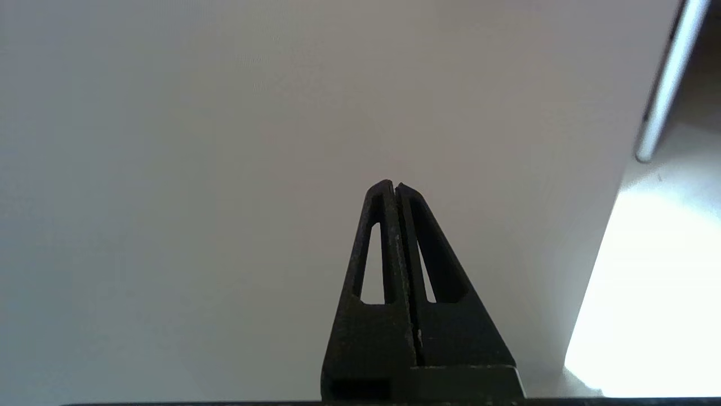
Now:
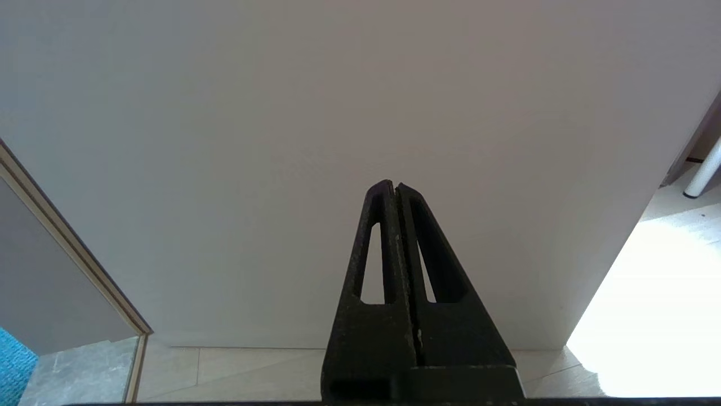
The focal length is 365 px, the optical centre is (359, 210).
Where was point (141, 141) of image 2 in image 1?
[64, 370]
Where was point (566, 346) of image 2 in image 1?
[565, 366]
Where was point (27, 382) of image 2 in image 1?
out of view
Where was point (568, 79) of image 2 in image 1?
[479, 192]
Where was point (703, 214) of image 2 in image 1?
[659, 179]
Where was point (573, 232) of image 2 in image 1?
[538, 295]
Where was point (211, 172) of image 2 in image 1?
[151, 368]
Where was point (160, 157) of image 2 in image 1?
[91, 375]
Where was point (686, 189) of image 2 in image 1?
[638, 152]
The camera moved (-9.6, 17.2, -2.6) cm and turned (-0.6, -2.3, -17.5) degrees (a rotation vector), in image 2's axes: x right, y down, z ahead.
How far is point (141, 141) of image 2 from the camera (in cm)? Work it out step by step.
Match in image 1: (64, 370)
Lens distortion: small
Corrected for the turn = (64, 370) rotated by (0.6, 2.3, 17.5) degrees = (56, 270)
Disparity in y = 270 - 141 = 129 px
Pixels from centre = 270 - 210 = 60 px
Depth = (focal length × move down - pixels from centre × move ahead) / disparity = (365 × 17.2 - 60 × (-2.6)) / 129 = (6278 - (-156)) / 129 = 6434 / 129 = 49.9 cm
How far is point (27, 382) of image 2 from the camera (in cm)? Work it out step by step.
Match in image 1: out of view, so can't triangulate
Estimated depth ≈ 85.8 cm
